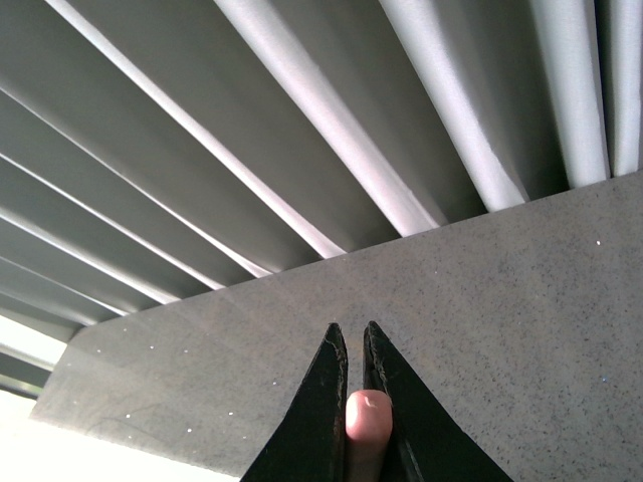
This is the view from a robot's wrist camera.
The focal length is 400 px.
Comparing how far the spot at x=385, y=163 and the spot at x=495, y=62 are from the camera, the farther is the spot at x=385, y=163.
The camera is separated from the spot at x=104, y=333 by 0.947 m.
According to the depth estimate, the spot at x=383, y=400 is 0.071 m from the camera.
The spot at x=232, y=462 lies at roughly 0.525 m from the camera.
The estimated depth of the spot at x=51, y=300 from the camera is 0.902 m.
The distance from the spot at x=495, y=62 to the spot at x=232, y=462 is 0.568 m.
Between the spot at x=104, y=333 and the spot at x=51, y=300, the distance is 0.137 m.
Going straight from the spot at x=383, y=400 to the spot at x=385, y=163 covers 0.422 m.
